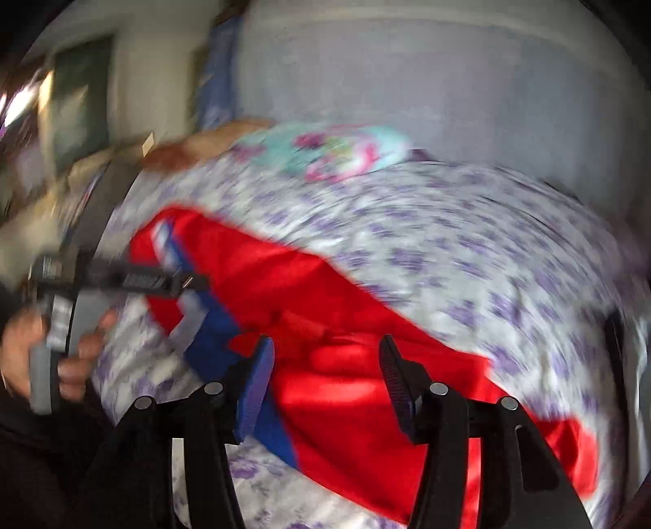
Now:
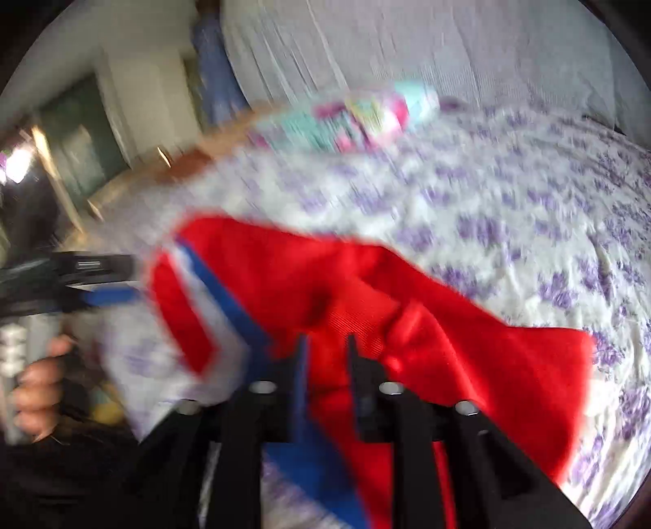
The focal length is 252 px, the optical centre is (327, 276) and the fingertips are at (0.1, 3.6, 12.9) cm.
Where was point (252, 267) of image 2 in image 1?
[221, 256]
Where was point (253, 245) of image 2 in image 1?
[223, 242]
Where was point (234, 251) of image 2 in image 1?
[207, 244]
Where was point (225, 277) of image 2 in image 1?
[197, 263]
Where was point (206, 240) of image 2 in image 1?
[183, 230]
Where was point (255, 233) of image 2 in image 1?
[226, 233]
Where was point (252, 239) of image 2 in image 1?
[223, 237]
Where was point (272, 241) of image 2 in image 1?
[240, 242]
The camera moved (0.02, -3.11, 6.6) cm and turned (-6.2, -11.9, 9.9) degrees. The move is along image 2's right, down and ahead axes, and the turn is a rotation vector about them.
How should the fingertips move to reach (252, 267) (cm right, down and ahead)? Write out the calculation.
Match in image 1: (221, 256)
Lens distortion: small
Corrected for the turn = (221, 256) rotated by (6.2, 11.9, -9.9) degrees = (273, 244)
Shift in y = 244 − 267 = -23 px
Pixels from centre = 244 − 276 = -32 px
Depth = (focal length × move down − pixels from centre × move ahead) / shift = (252 × (-3.11) − (-32) × 6.6) / (-23) = (-783.72 − (-211.2)) / (-23) = -572.52 / (-23) = 24.9 cm
Right of the camera ≈ -7.6 cm
Down from the camera ≈ -0.9 cm
From the fingertips = (right, down, depth) − fingertips = (-7.6, -0.9, 24.9) − (0.1, 3.6, 12.9) = (-7.7, -4.5, 12.0) cm
Between the fingers? no
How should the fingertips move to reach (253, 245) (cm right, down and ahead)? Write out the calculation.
Match in image 1: (223, 242)
Lens distortion: too large to triangulate
Depth ≈ 25.3 cm
Right of the camera ≈ -7.6 cm
Down from the camera ≈ -3.2 cm
From the fingertips = (right, down, depth) − fingertips = (-7.6, -3.2, 25.3) − (0.1, 3.6, 12.9) = (-7.7, -6.8, 12.4) cm
Between the fingers? no
